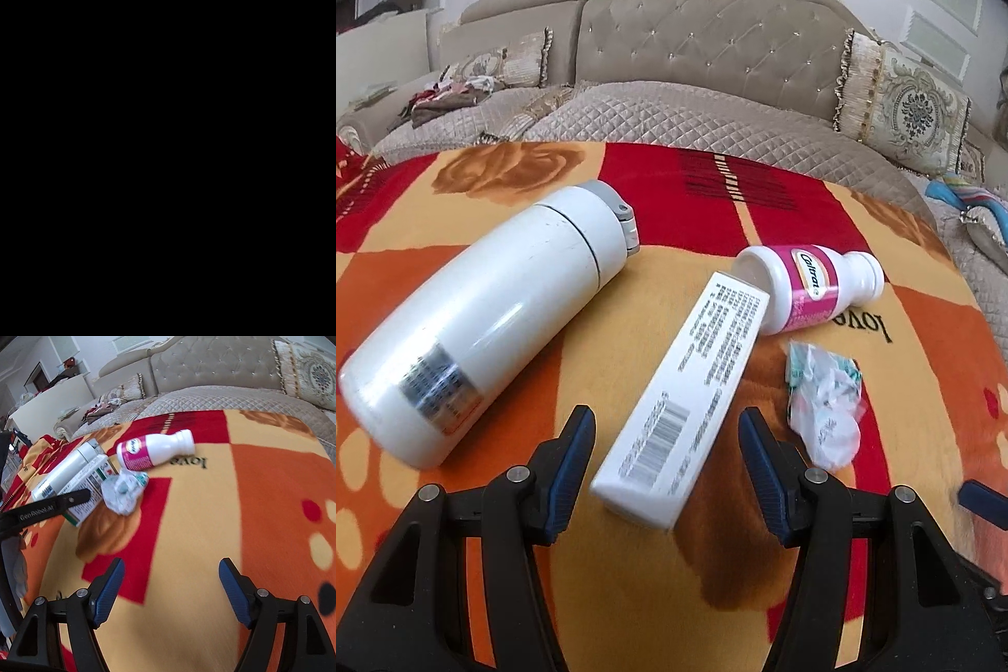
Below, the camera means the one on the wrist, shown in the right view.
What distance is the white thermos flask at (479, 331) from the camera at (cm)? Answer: 10.8cm
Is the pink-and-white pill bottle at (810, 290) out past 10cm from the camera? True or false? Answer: true
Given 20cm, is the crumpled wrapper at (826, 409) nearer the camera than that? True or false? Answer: true
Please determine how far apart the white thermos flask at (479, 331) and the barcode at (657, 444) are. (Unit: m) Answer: 0.080m
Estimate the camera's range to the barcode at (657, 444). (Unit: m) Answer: 0.092m
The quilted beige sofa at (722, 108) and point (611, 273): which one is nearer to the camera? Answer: point (611, 273)
